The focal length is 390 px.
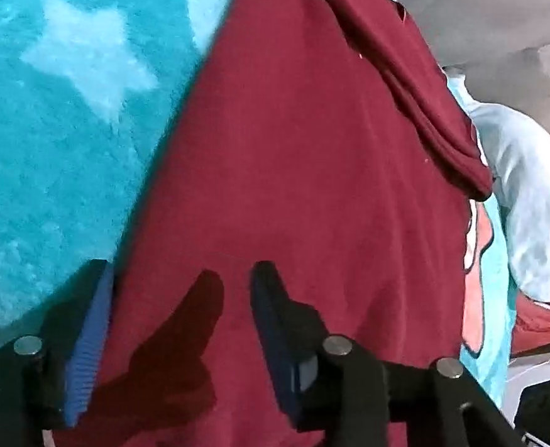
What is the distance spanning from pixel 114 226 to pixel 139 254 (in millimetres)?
13

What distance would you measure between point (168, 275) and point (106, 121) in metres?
0.059

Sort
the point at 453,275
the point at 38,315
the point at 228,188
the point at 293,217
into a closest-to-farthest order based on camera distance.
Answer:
the point at 38,315 → the point at 228,188 → the point at 293,217 → the point at 453,275

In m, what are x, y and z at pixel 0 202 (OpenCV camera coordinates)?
(-0.080, -0.004, 0.093)

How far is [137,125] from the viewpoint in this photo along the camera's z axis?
133 millimetres

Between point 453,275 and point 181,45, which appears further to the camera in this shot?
point 453,275

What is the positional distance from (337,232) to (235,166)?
2.59 inches

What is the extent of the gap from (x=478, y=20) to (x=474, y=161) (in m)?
0.261

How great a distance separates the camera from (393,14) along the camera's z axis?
0.332m

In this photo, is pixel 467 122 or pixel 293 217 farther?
pixel 467 122

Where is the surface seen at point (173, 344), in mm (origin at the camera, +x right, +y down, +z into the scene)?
(-31, 41, 121)

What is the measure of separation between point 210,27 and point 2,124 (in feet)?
0.381

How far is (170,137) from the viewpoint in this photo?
0.142m

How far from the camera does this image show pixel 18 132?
3.90 inches

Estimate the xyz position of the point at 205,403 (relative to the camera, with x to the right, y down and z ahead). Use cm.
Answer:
(-2.1, 6.4, 12.5)

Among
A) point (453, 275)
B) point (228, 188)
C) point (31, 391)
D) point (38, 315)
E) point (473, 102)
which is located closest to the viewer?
point (31, 391)

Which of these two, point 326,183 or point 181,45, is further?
point 326,183

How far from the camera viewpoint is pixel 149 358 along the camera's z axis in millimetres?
115

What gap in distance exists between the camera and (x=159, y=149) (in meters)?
0.139

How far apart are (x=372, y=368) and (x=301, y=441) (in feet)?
0.376

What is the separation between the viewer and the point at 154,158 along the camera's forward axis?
136 millimetres

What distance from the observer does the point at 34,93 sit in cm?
10.4

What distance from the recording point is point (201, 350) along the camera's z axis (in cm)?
12.7
